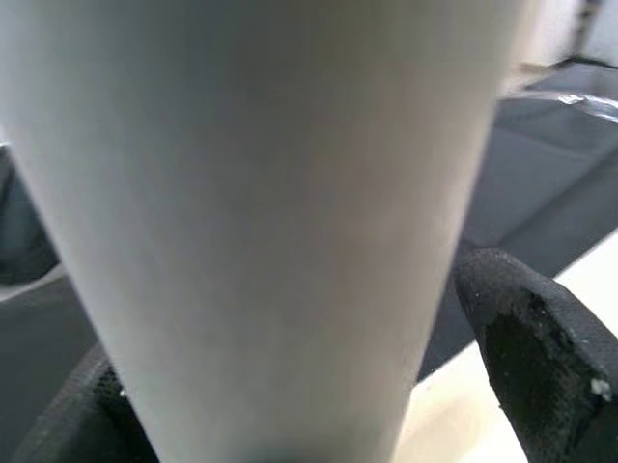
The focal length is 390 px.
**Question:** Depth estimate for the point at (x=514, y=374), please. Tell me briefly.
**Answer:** Measured from the camera, the point at (x=514, y=374) is 0.070 m away.

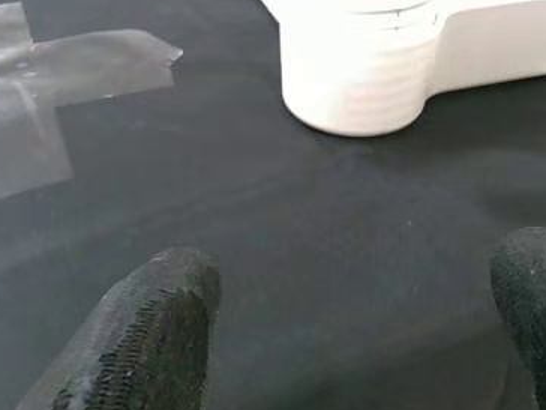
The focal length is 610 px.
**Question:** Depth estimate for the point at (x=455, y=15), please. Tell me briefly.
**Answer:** Measured from the camera, the point at (x=455, y=15) is 0.216 m away.

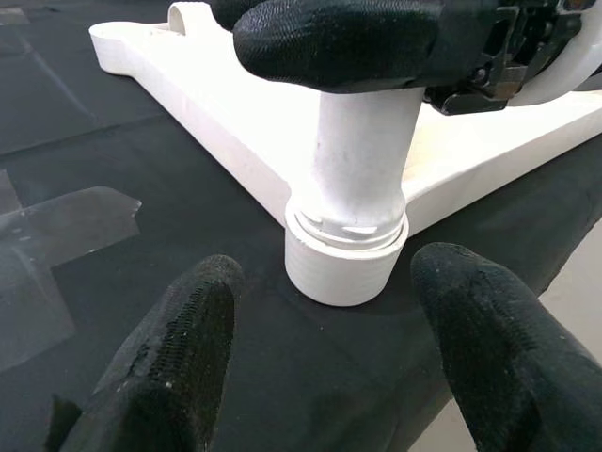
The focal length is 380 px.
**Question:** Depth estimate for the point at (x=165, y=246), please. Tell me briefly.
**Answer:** Measured from the camera, the point at (x=165, y=246) is 0.216 m away.

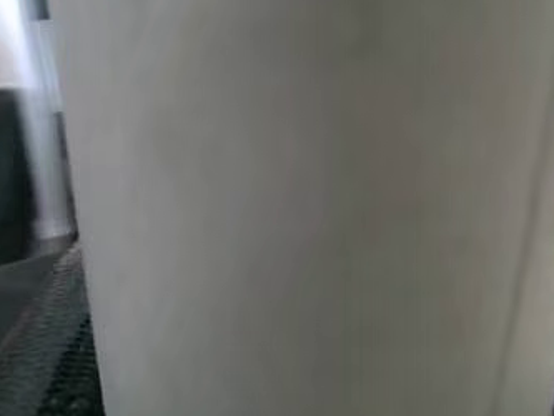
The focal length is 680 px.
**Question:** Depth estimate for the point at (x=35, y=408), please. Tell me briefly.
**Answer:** Measured from the camera, the point at (x=35, y=408) is 0.059 m away.

